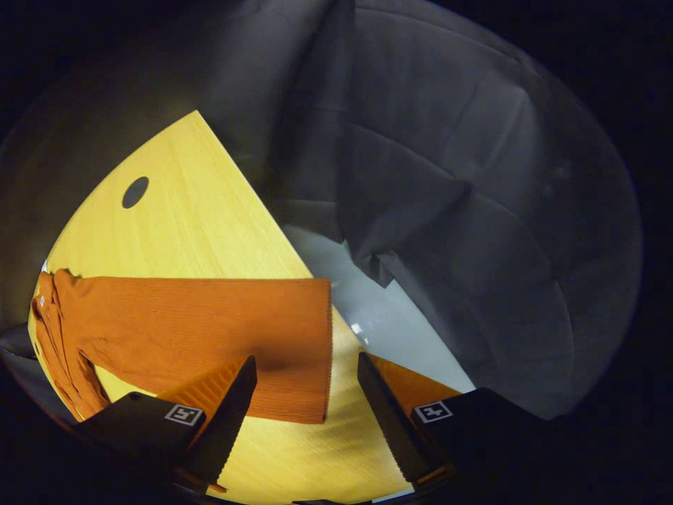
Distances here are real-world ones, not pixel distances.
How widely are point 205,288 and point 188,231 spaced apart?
0.073m

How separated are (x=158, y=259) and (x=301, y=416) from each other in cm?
21.6

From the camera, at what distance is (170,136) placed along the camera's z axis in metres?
0.259

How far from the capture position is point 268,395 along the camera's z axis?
0.136m

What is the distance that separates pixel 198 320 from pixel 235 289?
4.7 cm

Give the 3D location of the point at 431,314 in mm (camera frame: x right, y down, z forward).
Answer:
(347, 246, 732)

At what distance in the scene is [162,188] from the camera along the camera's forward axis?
21.4 centimetres

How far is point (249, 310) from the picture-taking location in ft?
0.530

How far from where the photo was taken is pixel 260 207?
0.640 feet

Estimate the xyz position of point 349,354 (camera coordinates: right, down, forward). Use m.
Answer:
(0.011, 0.084, 0.149)

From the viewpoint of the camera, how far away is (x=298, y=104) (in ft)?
1.240

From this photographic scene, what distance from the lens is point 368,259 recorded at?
33.48 inches

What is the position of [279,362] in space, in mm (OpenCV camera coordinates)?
(-40, 93, 146)

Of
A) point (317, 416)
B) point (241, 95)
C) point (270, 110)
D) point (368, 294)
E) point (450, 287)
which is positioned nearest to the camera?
point (317, 416)

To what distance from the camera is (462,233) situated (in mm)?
446

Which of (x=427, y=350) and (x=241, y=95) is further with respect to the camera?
(x=427, y=350)

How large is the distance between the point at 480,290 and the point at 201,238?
1.984 ft

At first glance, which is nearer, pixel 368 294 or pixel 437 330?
pixel 437 330

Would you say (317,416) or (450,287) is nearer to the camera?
(317,416)

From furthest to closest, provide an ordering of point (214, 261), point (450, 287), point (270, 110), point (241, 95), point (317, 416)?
point (450, 287) → point (270, 110) → point (241, 95) → point (214, 261) → point (317, 416)

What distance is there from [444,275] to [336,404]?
0.542 m

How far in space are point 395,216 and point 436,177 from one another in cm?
19.2

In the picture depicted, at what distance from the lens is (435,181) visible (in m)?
0.408
